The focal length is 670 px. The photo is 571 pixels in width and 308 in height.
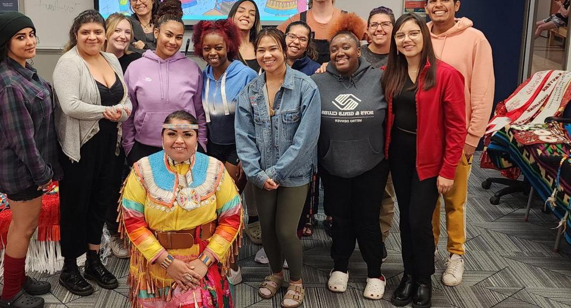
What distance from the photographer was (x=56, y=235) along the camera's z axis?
3615mm

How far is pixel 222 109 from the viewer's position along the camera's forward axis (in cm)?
325

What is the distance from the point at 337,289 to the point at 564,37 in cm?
345

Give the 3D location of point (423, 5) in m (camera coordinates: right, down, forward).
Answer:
(1.26, -1.37, 6.16)

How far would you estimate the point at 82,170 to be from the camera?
304 centimetres

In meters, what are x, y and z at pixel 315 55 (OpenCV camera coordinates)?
(0.16, -0.53, 3.60)

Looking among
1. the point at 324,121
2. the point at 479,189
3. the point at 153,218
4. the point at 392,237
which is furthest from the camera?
the point at 479,189

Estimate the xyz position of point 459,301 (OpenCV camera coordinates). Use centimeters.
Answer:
(86, 73, 336)

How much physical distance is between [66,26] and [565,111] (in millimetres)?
4295

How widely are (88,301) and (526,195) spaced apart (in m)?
3.26

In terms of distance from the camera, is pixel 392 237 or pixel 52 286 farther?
pixel 392 237

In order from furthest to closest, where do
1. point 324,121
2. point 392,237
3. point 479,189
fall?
point 479,189
point 392,237
point 324,121

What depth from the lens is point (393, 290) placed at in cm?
342

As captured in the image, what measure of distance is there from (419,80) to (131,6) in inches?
84.1

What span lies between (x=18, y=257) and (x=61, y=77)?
853 mm

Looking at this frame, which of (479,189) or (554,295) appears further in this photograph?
(479,189)

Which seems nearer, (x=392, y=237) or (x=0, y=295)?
(x=0, y=295)

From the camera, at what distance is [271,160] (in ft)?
9.91

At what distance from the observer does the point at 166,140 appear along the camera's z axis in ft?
8.35

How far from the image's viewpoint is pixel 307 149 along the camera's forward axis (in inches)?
117

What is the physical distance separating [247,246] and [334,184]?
99cm

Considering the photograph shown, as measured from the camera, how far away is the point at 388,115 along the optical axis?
10.00ft

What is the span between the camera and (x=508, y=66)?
6134 millimetres
